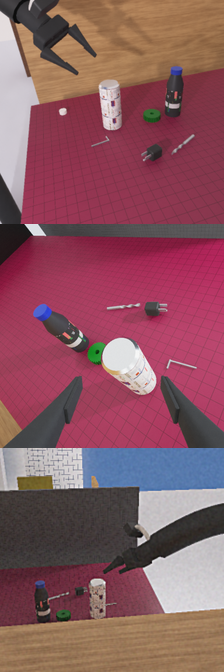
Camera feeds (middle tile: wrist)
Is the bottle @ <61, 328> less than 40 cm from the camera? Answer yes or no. Yes
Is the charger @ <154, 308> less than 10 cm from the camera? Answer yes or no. No
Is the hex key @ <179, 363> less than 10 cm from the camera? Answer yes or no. No
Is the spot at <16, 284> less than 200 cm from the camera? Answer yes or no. Yes
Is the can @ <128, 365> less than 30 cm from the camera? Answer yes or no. Yes
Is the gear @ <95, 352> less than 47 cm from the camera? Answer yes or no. Yes
